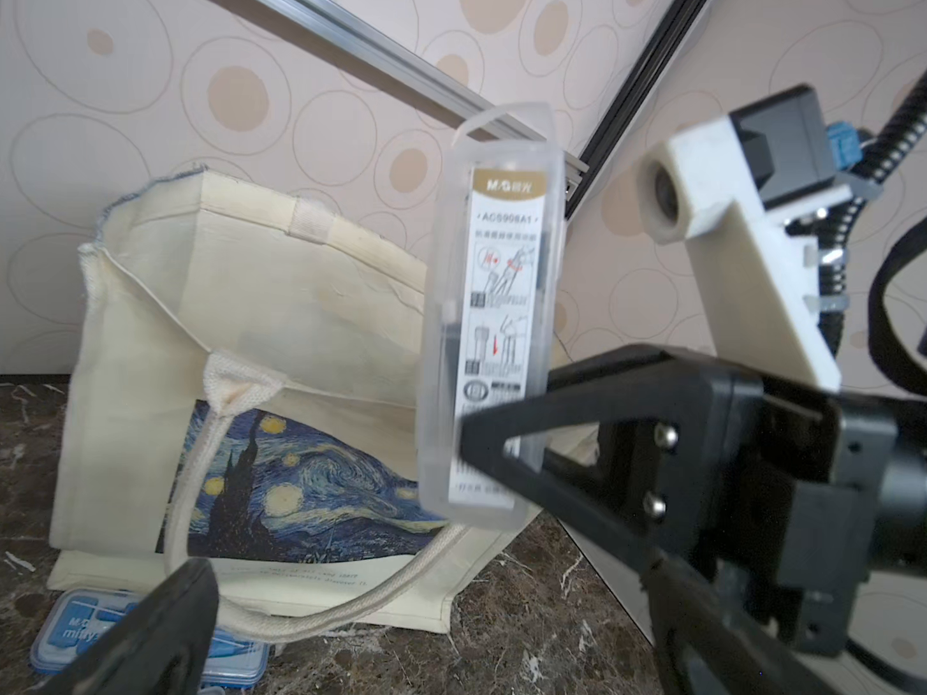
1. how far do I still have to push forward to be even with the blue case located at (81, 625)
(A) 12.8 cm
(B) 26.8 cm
(A)
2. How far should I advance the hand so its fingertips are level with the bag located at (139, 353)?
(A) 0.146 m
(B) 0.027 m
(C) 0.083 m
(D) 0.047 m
(A)
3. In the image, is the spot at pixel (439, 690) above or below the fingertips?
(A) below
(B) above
(A)
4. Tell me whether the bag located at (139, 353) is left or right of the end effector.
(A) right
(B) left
(B)
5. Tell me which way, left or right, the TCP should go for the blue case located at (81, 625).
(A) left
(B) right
(A)
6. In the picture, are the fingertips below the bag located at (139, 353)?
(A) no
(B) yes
(B)
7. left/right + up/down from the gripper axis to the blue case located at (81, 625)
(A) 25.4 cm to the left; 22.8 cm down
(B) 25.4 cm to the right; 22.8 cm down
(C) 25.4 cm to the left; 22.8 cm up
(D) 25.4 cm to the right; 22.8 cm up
(A)
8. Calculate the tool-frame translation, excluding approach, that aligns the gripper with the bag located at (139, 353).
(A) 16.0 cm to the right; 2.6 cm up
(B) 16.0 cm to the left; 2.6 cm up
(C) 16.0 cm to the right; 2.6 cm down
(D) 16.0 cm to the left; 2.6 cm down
(D)
